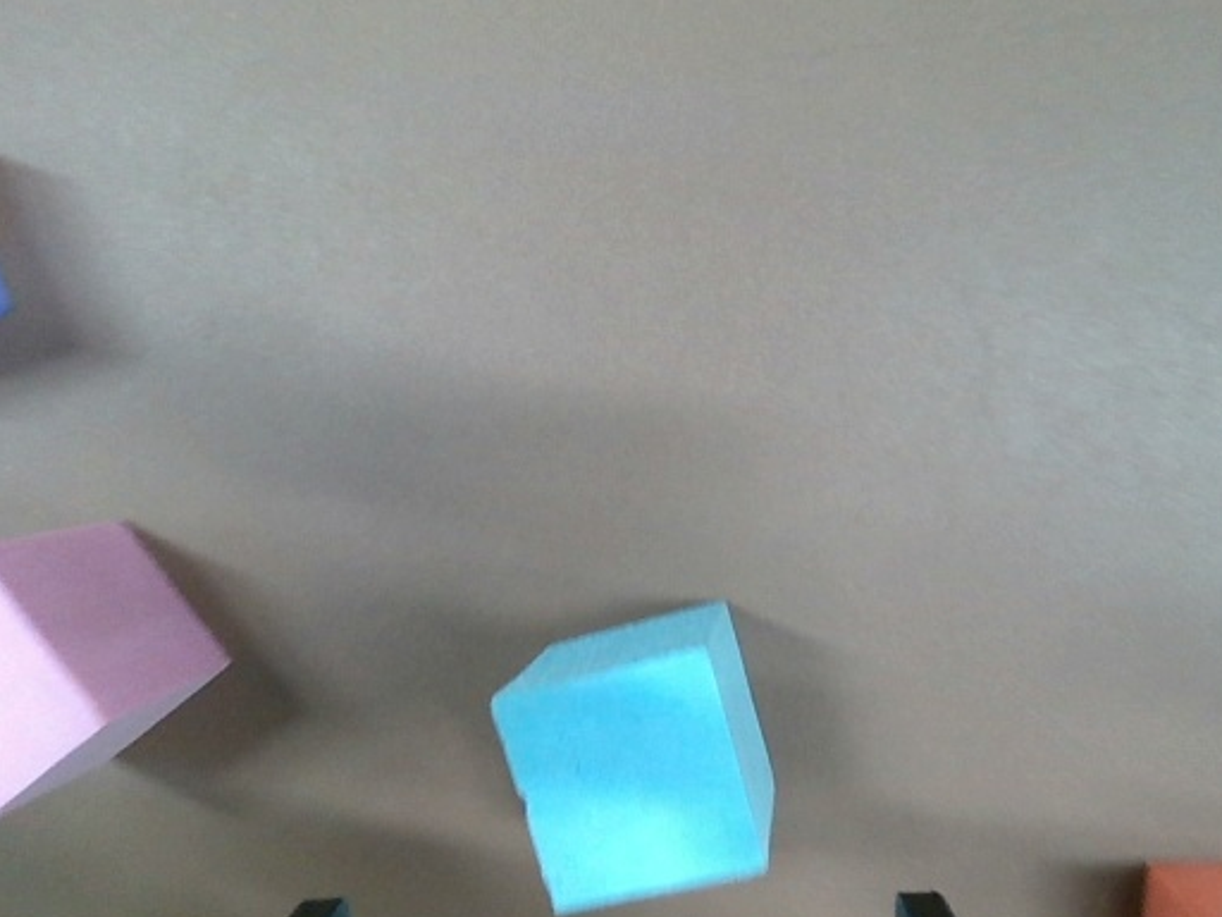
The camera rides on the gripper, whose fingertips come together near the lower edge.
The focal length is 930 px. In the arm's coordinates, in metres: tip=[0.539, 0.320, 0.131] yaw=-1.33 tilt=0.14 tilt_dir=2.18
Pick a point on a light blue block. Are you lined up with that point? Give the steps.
Light blue block: pixel (631, 736)
Going straight down, the gripper lands at: (678, 767)
Offset right in the image ≈ -0.012 m
Offset up in the image ≈ 0.008 m
Image right, in the arm's axes = (cos(yaw), sin(yaw)) = (cos(-1.33), sin(-1.33)) = (0.238, -0.971)
Image up, in the arm's axes = (-sin(yaw), cos(yaw)) = (0.971, 0.238)
Move = offset right · image right + offset up · image up = -0.012 · (0.238, -0.971) + 0.008 · (0.971, 0.238) = (0.005, 0.014) m
Goal = tip + move = (0.539, 0.320) + (0.005, 0.014) = (0.544, 0.334) m
Length of the move = √(0.005² + 0.014²) = 0.015 m
Lined up (within 0.02 m)? 0.015 < 0.02, so yes
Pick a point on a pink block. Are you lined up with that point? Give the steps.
Pink block: pixel (58, 641)
Going straight down, the gripper lands at: (678, 767)
Offset right in the image ≈ -0.178 m
Offset up in the image ≈ 0.025 m
Image right, in the arm's axes = (cos(yaw), sin(yaw)) = (cos(-1.33), sin(-1.33)) = (0.238, -0.971)
Image up, in the arm's axes = (-sin(yaw), cos(yaw)) = (0.971, 0.238)
Move = offset right · image right + offset up · image up = -0.178 · (0.238, -0.971) + 0.025 · (0.971, 0.238) = (-0.018, 0.179) m
Goal = tip + move = (0.539, 0.320) + (-0.018, 0.179) = (0.521, 0.499) m
Length of the move = √((-0.018)² + 0.179²) = 0.180 m
Lined up (within 0.02 m)? 0.180 ≥ 0.02, so no
